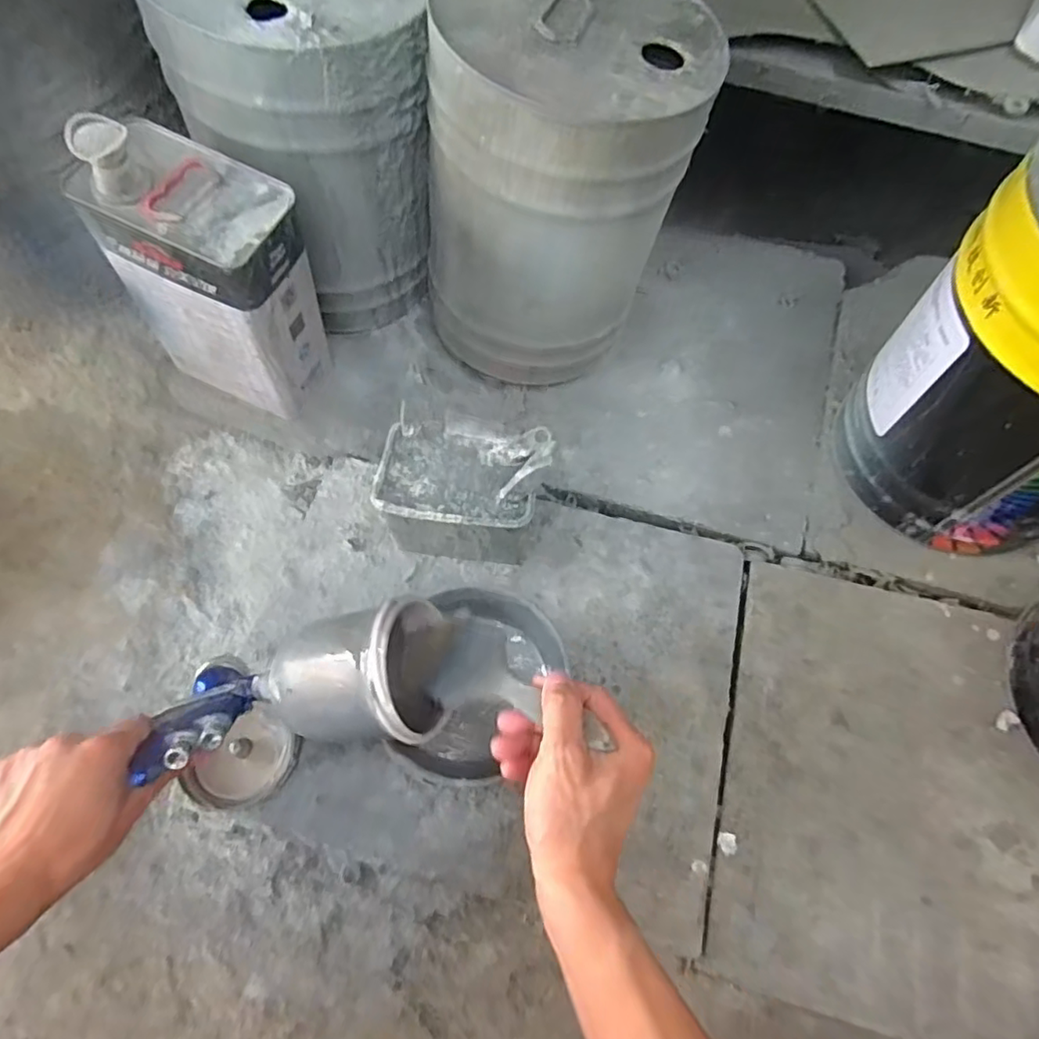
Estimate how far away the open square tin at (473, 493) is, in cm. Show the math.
Endpoints: (373, 478), (537, 505)
Physical size ≈ 17.3 cm
Size in pixels = √((537 - 373)² + (505 - 478)²) = 166 px
Focal length ≈ 600 px
Depth = focal length · physical size / size in pixels = 600 · 17.3 / 166 = 62.5 cm
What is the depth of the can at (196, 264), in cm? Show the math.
Endpoints: (95, 112), (289, 417)
Physical size ≈ 36.8 cm
Size in pixels = √((289 - 95)² + (417 - 112)²) = 361 px
Depth = focal length · physical size / size in pixels = 600 · 36.8 / 361 = 61.2 cm
